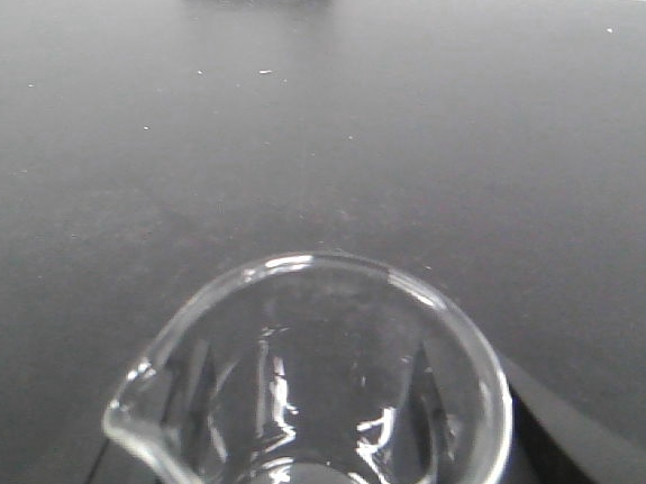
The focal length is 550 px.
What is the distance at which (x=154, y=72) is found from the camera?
1.321ft

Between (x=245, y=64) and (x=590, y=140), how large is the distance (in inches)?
9.63

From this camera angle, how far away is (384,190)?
0.902ft

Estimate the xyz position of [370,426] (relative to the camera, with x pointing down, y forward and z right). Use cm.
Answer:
(4.1, 12.4, 1.0)

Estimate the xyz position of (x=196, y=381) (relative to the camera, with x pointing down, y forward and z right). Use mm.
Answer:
(25, 102, -23)

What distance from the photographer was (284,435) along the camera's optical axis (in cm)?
12.8

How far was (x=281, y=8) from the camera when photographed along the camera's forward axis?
537 mm

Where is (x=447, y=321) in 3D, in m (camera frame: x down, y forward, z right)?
(0.015, 0.106, 0.023)

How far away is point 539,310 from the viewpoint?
0.684 feet

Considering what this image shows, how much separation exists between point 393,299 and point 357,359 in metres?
0.016

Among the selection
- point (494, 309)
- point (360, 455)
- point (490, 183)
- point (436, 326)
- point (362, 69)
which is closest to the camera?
point (436, 326)

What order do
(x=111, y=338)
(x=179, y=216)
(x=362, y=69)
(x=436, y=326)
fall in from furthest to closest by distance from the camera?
(x=362, y=69) → (x=179, y=216) → (x=111, y=338) → (x=436, y=326)

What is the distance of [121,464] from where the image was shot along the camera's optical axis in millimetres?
80

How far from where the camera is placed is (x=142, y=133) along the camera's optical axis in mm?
325

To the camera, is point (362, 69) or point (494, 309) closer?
point (494, 309)

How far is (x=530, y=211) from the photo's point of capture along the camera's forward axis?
262 millimetres

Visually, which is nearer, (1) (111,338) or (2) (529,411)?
(2) (529,411)

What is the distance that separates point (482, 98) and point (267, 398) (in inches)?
11.89

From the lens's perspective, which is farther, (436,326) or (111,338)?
(111,338)

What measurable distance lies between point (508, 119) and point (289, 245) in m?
0.186

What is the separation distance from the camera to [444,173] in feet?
0.951

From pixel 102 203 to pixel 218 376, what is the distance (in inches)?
6.97

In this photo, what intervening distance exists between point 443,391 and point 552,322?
0.393 feet
